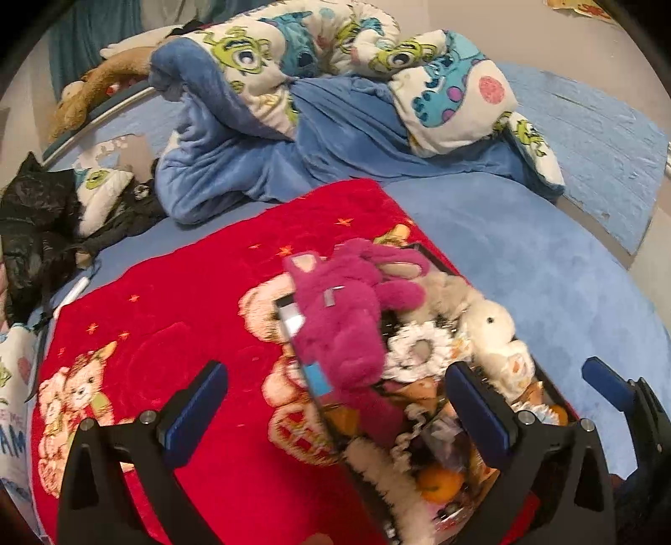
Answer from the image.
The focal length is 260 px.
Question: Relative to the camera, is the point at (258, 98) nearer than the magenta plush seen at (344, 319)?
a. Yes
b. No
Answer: b. No

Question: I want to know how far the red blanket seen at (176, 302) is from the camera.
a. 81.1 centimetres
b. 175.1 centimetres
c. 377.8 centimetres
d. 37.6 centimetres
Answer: d. 37.6 centimetres

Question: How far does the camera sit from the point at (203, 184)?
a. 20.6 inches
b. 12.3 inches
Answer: a. 20.6 inches

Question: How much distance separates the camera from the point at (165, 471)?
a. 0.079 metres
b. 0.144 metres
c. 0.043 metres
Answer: c. 0.043 metres

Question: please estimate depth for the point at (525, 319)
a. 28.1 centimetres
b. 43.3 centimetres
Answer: a. 28.1 centimetres

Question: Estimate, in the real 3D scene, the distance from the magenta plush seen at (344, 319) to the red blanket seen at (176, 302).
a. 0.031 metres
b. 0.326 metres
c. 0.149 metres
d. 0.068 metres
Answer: b. 0.326 metres

